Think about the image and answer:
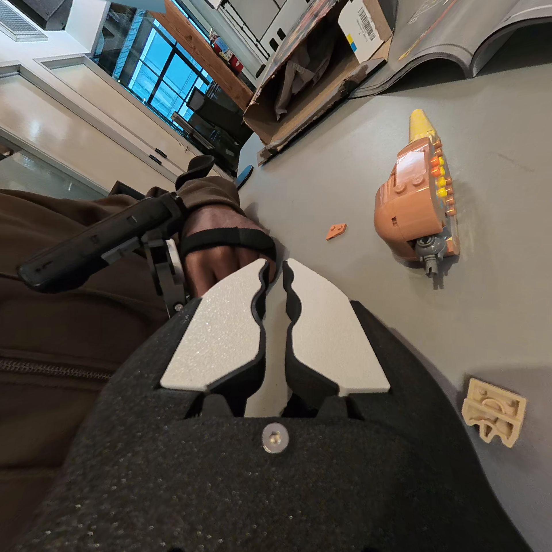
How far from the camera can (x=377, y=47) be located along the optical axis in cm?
31.3

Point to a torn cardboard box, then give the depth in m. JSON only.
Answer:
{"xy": [313, 89], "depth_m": 0.446}

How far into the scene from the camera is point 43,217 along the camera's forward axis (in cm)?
27.7

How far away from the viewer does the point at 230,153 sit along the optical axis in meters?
4.568

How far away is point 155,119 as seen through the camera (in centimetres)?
354.3

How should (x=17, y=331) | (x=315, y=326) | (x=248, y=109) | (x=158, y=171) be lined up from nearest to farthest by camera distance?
(x=315, y=326)
(x=17, y=331)
(x=248, y=109)
(x=158, y=171)

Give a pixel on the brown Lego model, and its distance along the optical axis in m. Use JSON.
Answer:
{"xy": [415, 205], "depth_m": 0.108}

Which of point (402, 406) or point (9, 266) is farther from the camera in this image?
point (9, 266)

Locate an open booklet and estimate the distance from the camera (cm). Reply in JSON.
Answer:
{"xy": [477, 38], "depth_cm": 17.0}

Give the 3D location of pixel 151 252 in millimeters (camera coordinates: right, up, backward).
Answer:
(-100, 19, -186)

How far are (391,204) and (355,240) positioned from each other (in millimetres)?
75

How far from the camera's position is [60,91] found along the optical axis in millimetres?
2377

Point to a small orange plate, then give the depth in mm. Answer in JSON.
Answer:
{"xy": [337, 230], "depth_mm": 209}

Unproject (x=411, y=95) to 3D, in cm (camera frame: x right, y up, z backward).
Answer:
(13.1, 17.5, -22.5)

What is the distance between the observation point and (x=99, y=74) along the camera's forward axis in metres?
3.136

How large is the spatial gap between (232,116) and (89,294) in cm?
244.5

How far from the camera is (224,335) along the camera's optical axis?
7.9 cm

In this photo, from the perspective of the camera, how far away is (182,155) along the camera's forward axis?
11.781 feet

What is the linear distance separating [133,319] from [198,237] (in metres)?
0.147

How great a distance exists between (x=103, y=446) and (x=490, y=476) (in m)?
0.128

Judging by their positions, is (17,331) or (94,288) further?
(94,288)
